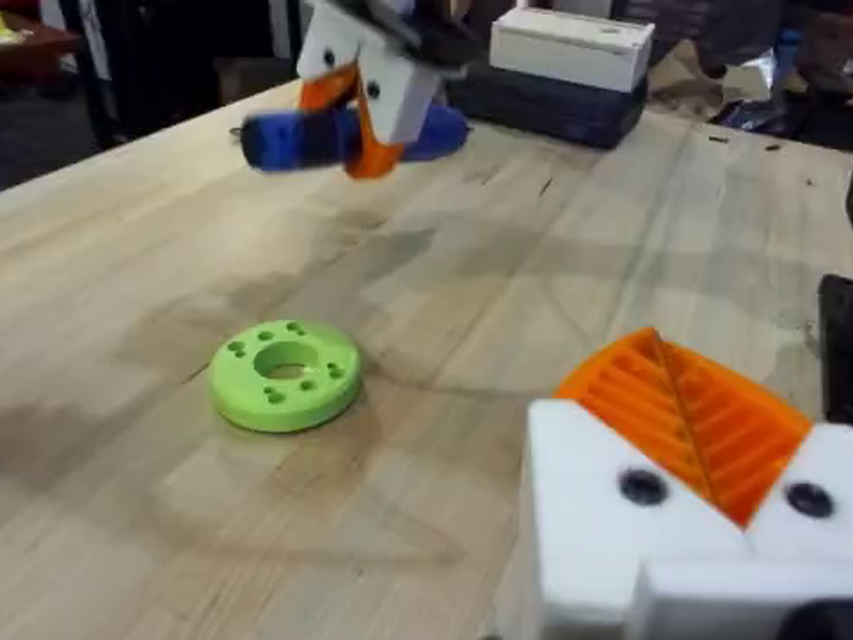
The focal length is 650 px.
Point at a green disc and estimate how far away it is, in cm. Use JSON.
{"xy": [286, 365], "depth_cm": 41.5}
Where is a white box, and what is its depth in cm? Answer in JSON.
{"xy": [583, 50], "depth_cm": 78.1}
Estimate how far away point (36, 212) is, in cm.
54.8
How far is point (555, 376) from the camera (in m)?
0.438
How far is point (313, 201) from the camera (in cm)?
61.1
